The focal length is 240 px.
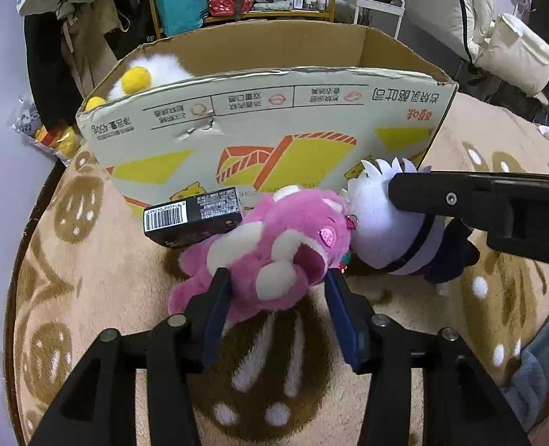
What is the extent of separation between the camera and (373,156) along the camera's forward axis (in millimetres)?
159

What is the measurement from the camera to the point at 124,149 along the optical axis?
113 mm

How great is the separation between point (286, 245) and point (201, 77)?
3.39 inches

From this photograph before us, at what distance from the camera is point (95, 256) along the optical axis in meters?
0.179

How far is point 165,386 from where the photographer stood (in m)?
0.048

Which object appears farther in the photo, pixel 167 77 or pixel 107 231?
pixel 107 231

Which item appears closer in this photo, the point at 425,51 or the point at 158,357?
the point at 158,357

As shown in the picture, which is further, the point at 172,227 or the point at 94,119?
the point at 172,227

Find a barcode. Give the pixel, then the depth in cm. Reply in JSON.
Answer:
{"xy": [166, 216], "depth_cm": 13.6}

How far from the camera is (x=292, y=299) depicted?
10.1 cm

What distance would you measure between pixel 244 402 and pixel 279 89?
0.599 feet

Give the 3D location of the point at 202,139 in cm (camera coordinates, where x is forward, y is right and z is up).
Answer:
(12.2, -3.9, 4.5)

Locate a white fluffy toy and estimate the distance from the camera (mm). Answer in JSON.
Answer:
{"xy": [152, 71], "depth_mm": 94}

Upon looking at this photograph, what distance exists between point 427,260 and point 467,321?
100mm

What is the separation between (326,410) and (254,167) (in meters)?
0.170

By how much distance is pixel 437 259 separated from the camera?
0.120 metres

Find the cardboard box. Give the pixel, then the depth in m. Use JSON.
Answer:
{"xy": [282, 133], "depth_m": 0.129}

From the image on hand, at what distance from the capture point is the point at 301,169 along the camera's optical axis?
158 mm

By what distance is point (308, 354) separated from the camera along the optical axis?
14.3 centimetres

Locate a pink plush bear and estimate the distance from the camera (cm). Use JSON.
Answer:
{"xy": [278, 247], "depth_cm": 10.9}

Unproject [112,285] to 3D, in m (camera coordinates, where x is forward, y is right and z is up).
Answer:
(0.163, -0.134, -0.053)
